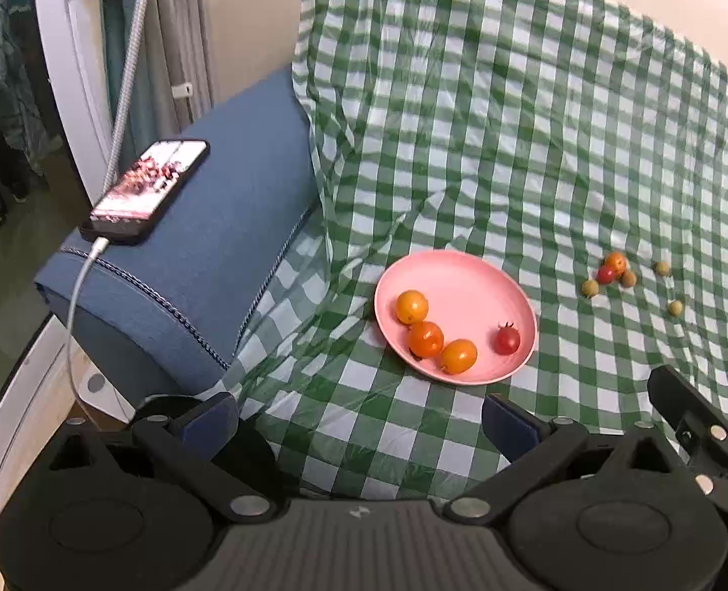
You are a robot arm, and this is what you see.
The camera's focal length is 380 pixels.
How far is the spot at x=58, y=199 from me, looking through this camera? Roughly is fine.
Around 0.86 metres
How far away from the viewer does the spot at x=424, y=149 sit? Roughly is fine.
Around 0.63 metres
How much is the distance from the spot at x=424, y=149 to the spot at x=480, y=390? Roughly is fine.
Around 0.44 metres
